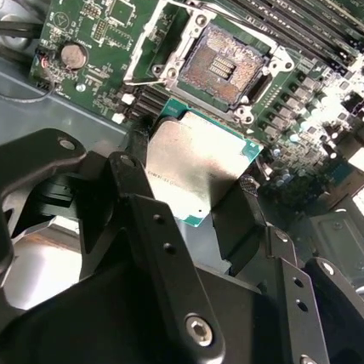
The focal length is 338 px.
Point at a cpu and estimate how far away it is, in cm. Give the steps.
Location: (199, 161)
Edge pixels: (156, 130), (226, 190)
Span in pixels = √((226 - 156)² + (190 - 130)²) = 92 px
Real span ≈ 4.4 cm
Depth = focal length × real span / span in pixels = 338 × 4.4 / 92 = 16.2 cm
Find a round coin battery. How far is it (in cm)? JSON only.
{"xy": [72, 56], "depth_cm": 27.6}
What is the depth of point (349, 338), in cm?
9.6
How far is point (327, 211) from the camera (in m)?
0.33
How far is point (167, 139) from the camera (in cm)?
14.6
